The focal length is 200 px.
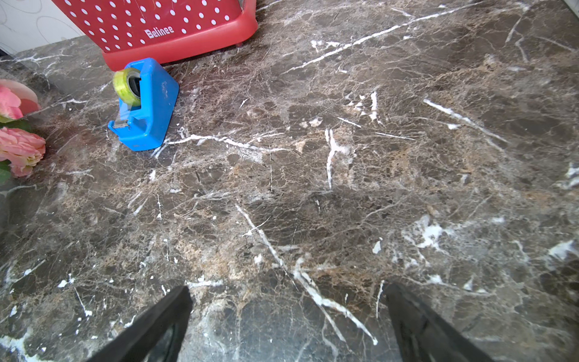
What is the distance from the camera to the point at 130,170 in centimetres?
28.1

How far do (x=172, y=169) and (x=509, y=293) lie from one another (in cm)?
35.3

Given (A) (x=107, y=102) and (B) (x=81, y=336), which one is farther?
(A) (x=107, y=102)

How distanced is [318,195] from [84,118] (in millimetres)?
424

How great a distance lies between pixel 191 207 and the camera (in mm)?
239

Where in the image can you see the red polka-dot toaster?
[163, 25]

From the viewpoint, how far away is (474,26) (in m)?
0.26

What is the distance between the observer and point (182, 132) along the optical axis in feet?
0.95

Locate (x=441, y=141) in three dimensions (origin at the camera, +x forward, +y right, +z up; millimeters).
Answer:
(209, 158, 37)

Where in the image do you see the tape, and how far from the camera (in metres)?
[147,103], 0.273 metres

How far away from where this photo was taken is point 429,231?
180 mm

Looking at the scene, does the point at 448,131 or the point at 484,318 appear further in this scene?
the point at 448,131

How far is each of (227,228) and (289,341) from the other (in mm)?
115

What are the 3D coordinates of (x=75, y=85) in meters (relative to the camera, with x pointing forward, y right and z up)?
(0.396, -0.419, 0.173)

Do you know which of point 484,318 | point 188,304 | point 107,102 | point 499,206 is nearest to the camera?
point 188,304

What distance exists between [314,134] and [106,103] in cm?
37.4

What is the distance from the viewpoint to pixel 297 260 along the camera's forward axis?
193 mm

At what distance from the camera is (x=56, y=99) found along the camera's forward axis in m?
0.39

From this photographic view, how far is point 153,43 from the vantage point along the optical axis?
317mm
